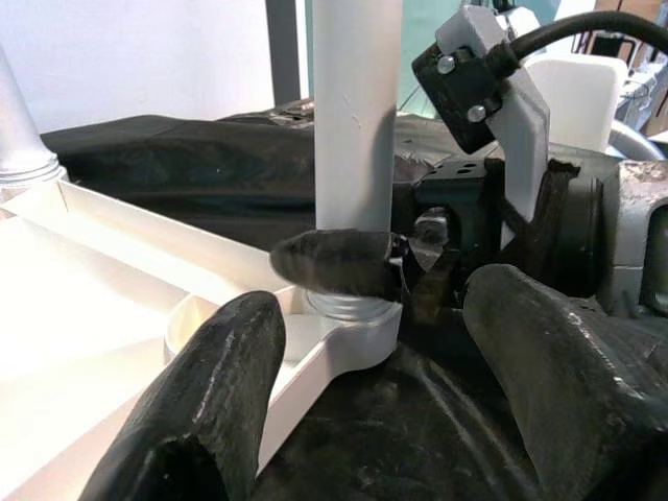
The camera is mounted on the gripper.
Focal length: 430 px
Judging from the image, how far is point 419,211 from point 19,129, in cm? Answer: 31 centimeters
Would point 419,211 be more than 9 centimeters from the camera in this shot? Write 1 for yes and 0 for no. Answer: 1
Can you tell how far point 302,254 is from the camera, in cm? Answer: 17 centimeters
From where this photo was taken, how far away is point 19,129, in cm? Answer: 31 centimeters
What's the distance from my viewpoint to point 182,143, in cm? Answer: 42 centimeters
